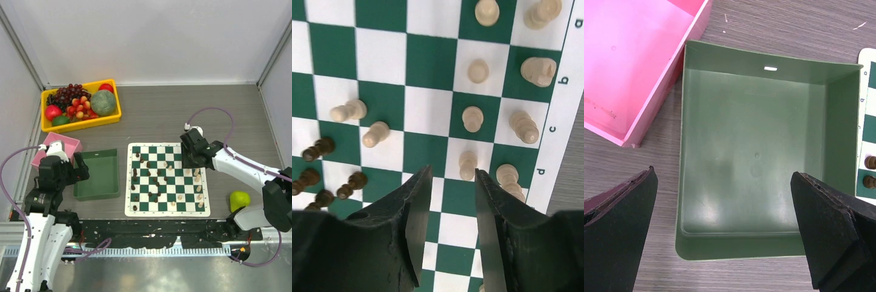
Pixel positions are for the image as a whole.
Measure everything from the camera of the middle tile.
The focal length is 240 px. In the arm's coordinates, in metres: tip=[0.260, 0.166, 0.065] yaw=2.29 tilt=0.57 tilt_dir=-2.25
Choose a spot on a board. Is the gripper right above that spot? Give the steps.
Board: pixel (577, 91)
Spot straight below the gripper: (459, 148)
Error right in the picture ≈ 0.085 m
Error up in the picture ≈ 0.047 m
Picture right, in the arm's axes = (cos(yaw), sin(yaw)) = (cos(2.29), sin(2.29)) = (-0.659, 0.752)
Picture up, in the arm's axes = (-sin(yaw), cos(yaw)) = (-0.752, -0.659)
Move = error right × picture right + error up × picture up = 0.085 × (-0.659, 0.752) + 0.047 × (-0.752, -0.659) = (-0.091, 0.033) m
Goal = tip + move = (0.260, 0.166) + (-0.091, 0.033) = (0.169, 0.199) m
Distance to move = √((-0.091)² + 0.033²) = 0.097 m
Lined up (within 0.02 m)? 0.097 ≥ 0.02, so no
